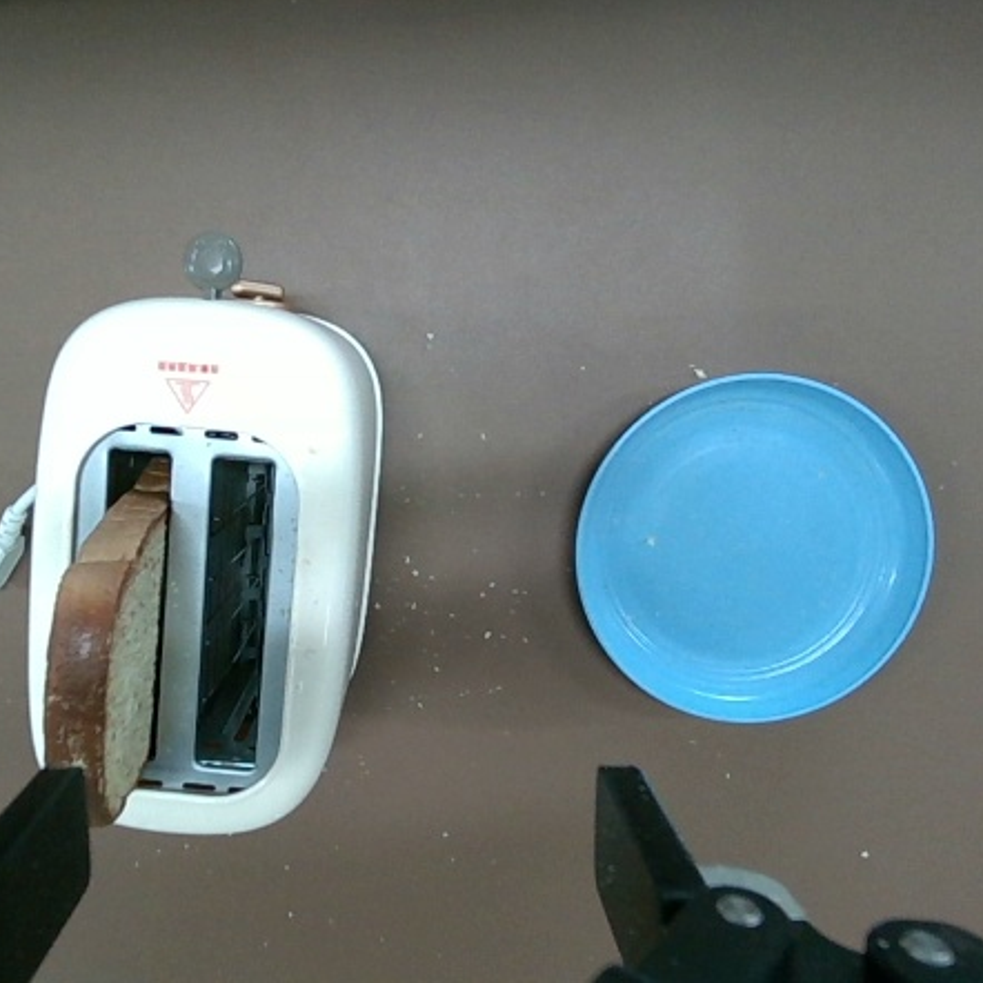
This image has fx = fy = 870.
Given the blue plate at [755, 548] and the bread slice, the closer one to the gripper is the bread slice.
